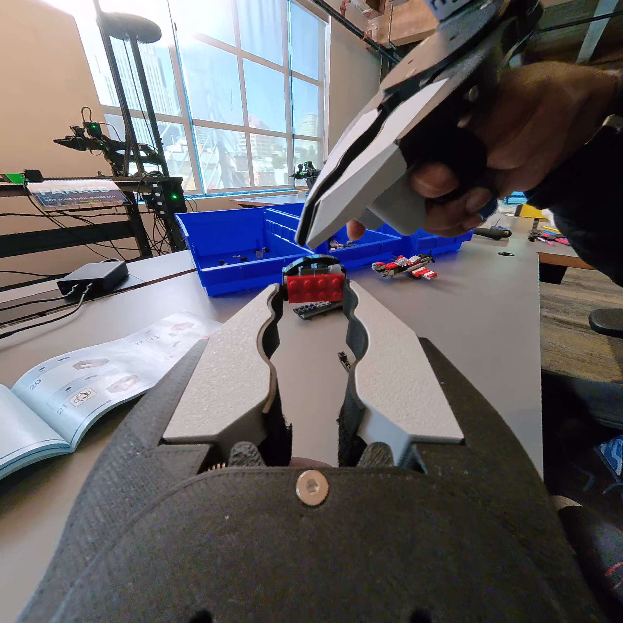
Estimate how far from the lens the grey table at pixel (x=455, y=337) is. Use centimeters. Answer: 33.0 centimeters
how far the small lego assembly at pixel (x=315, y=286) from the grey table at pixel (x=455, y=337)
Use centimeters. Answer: 25.9 centimeters
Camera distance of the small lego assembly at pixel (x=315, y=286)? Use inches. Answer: 5.9 inches
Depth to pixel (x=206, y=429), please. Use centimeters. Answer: 6.5 centimeters
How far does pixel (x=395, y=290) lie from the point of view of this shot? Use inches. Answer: 18.1 inches
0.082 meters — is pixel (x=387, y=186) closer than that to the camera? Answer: no
